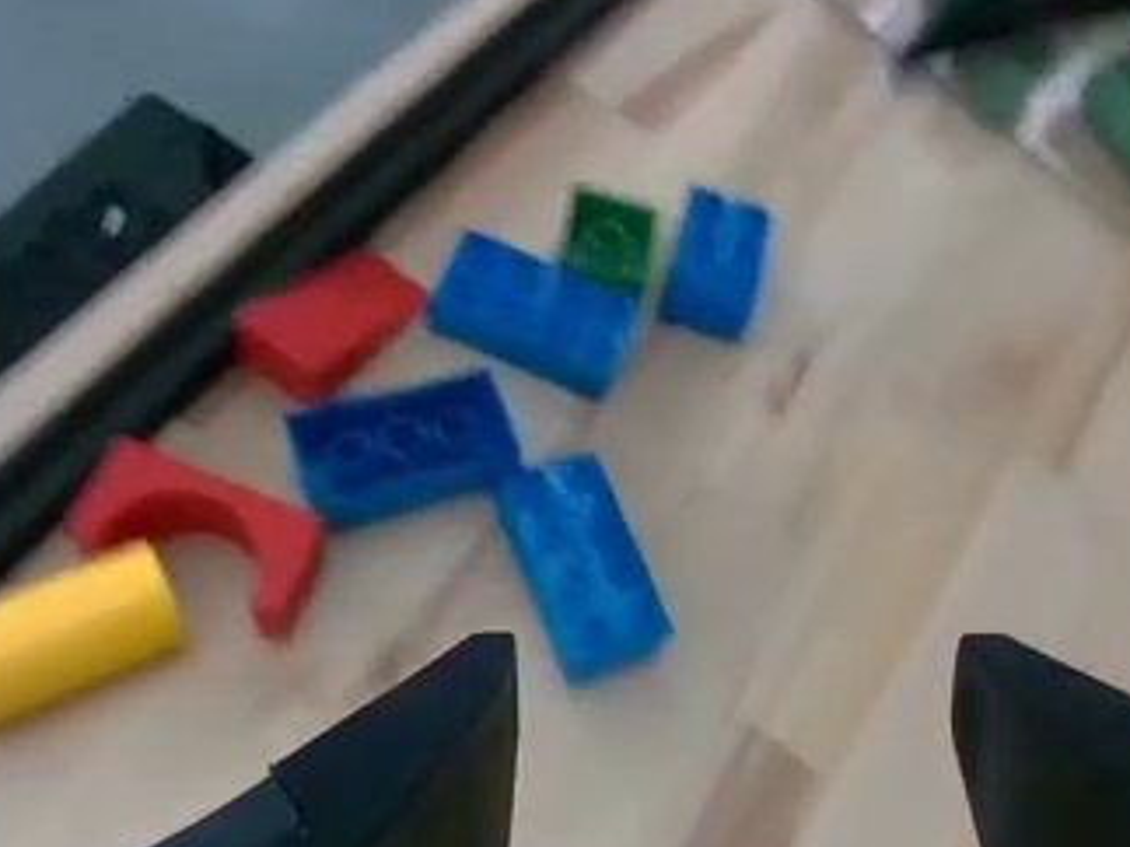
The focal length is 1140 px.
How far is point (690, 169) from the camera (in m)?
0.433
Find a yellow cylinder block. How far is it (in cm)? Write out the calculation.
Location: (43, 638)
Edge pixels: (25, 588), (68, 695)
Apparent span = √((68 − 25)² + (695 − 588)²) = 115 px
Actual span ≈ 2.9 cm
Depth = focal length × actual span / apparent span = 1140 × 2.9 / 115 = 28.7 cm
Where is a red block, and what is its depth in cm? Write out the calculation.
Location: (152, 498)
Edge pixels: (89, 482), (309, 582)
Apparent span = √((309 − 89)² + (582 − 482)²) = 242 px
Actual span ≈ 6.4 cm
Depth = focal length × actual span / apparent span = 1140 × 6.4 / 242 = 30.1 cm
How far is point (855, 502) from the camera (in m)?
0.387
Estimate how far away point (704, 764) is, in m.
0.337
